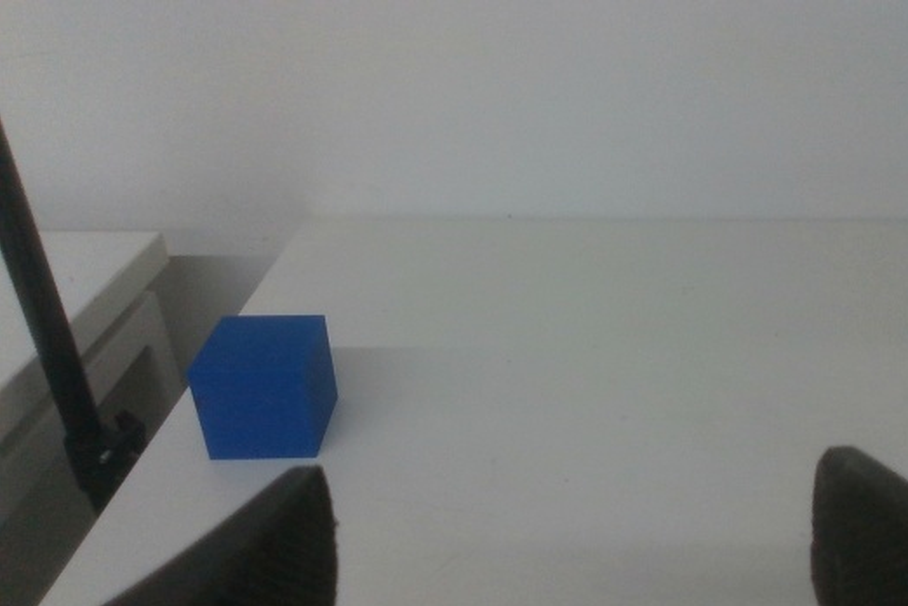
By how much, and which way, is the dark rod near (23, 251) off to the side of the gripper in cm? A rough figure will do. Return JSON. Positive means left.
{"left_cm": 29}
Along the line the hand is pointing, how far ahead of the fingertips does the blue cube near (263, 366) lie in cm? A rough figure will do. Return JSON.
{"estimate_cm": 23}
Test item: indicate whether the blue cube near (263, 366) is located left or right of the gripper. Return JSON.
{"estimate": "left"}
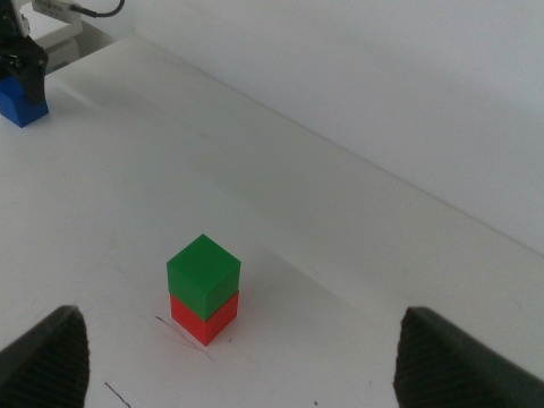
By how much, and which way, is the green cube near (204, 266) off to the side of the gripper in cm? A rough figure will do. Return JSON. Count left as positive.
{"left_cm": 2}
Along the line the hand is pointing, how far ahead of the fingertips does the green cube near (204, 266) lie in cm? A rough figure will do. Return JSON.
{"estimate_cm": 32}
